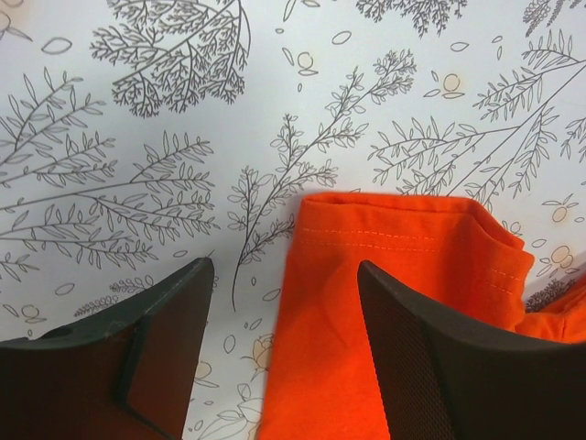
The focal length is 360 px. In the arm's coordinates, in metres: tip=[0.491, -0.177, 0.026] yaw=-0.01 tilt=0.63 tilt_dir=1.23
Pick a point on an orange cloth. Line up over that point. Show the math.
Orange cloth: at (442, 245)
Where the gripper would land: (277, 258)
Offset right in the image ≈ 0.080 m
Offset up in the image ≈ 0.001 m
Image right, in the arm's axes = (cos(yaw), sin(yaw)) = (cos(-0.01), sin(-0.01)) = (1.000, -0.010)
Image up, in the arm's axes = (-sin(yaw), cos(yaw)) = (0.010, 1.000)
Move = offset right × image right + offset up × image up = 0.080 × (1.000, -0.010) + 0.001 × (0.010, 1.000) = (0.080, 0.000) m
Target = tip + move = (0.491, -0.177) + (0.080, 0.000) = (0.571, -0.177) m
Length of the move = √(0.080² + 0.000²) = 0.080 m
Lined up before moving (within 0.02 m)? 0.080 ≥ 0.02, so no
